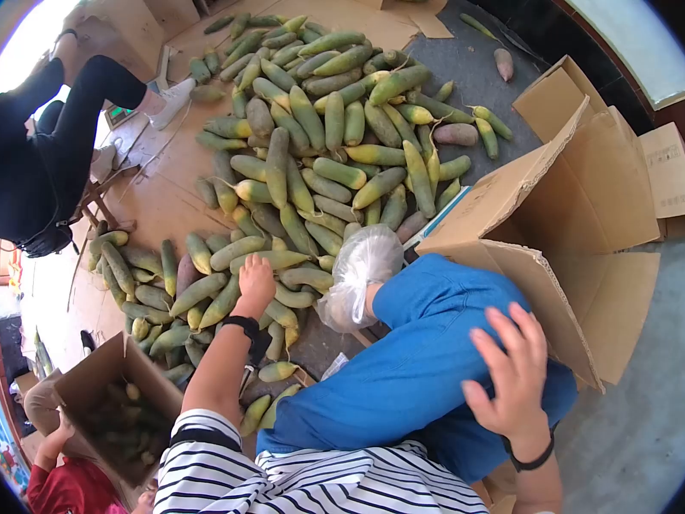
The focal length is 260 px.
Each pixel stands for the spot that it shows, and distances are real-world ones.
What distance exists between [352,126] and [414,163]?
0.193 metres

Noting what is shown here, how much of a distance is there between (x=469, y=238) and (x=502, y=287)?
0.516 feet

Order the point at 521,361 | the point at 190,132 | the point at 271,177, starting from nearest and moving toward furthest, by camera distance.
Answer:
the point at 521,361, the point at 271,177, the point at 190,132

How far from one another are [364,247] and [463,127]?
525 millimetres

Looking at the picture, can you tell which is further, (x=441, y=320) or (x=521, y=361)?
(x=441, y=320)

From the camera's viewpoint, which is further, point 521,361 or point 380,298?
point 380,298

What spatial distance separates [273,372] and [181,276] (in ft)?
1.303

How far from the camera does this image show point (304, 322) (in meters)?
0.736

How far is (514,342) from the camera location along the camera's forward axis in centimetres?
20.2

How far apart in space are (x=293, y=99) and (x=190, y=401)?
70.6cm

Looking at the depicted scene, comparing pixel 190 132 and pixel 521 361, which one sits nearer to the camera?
pixel 521 361

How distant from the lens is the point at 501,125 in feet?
2.394

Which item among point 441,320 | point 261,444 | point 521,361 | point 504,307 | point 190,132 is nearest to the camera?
point 521,361

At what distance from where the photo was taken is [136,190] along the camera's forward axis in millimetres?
745

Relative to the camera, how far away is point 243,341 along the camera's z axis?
0.372m

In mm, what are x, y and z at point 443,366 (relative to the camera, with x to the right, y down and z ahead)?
(107, 114, 246)

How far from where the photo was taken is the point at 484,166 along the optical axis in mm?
770

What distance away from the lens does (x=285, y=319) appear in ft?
2.235

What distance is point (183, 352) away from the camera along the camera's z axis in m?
0.720

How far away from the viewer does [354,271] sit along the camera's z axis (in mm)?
593

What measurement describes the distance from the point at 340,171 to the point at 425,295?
452mm

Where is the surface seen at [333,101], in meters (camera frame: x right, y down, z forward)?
(-0.025, -0.416, 0.617)

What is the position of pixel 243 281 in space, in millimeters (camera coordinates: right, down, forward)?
(-198, 48, 501)
